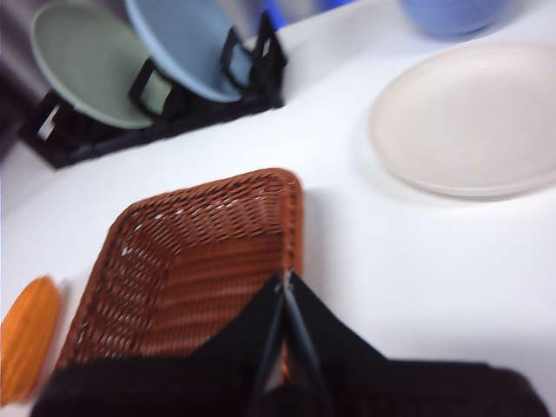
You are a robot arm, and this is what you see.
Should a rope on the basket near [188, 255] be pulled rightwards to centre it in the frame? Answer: Yes
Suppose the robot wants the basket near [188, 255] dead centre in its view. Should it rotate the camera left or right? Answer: Left
